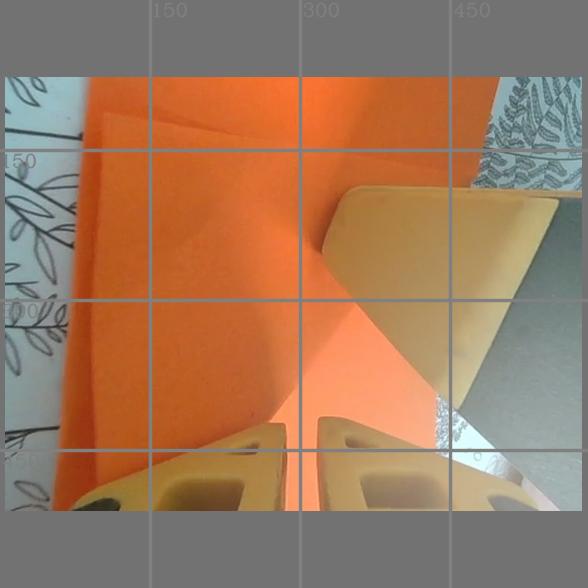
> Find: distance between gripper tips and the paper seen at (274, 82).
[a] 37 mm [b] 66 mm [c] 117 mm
b
